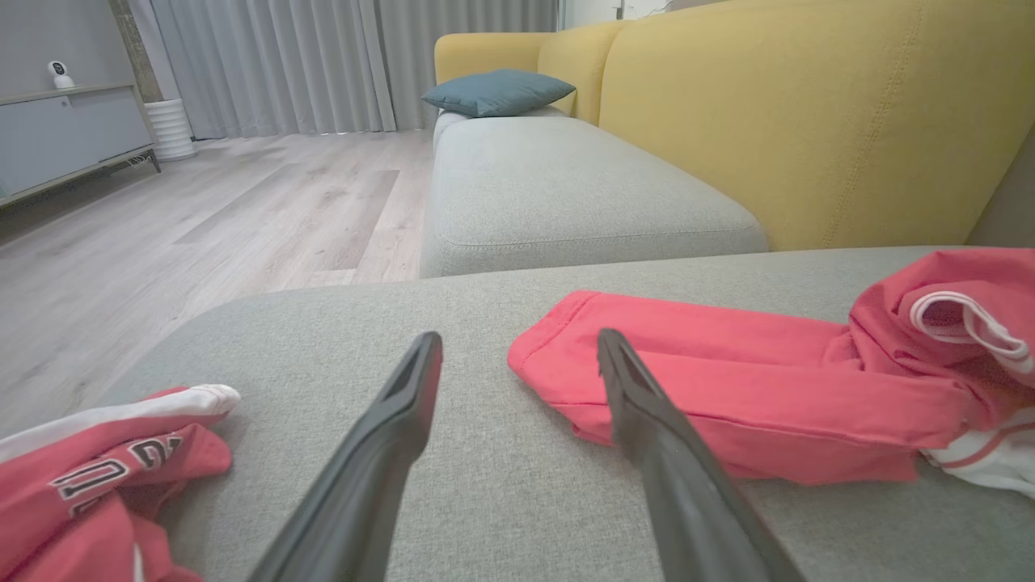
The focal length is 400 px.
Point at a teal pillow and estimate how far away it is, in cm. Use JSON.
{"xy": [508, 91], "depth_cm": 152.4}
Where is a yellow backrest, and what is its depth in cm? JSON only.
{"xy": [842, 107], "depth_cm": 53.4}
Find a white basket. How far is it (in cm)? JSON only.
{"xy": [174, 148], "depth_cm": 251.1}
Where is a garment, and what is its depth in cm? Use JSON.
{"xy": [99, 466], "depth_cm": 14.7}
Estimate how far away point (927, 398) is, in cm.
15.8
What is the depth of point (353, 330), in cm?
32.6
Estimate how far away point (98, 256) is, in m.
1.31
